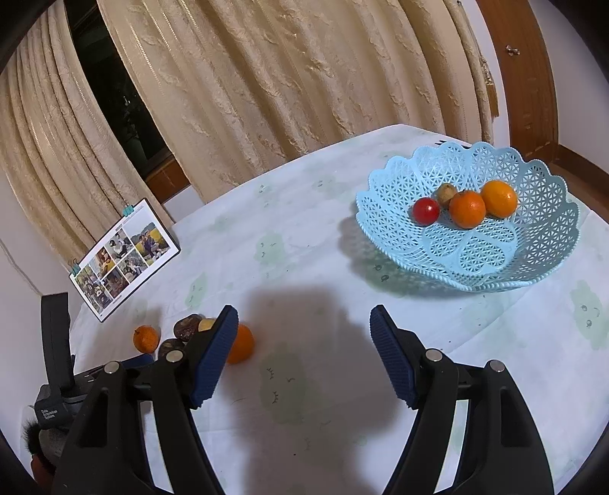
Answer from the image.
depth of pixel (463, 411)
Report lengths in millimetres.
91 millimetres
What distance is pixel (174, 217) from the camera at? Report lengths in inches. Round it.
32 inches
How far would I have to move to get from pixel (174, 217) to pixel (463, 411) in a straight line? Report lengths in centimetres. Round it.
95 centimetres
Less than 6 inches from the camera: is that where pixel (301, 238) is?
No
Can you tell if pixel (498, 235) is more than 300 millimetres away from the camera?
No
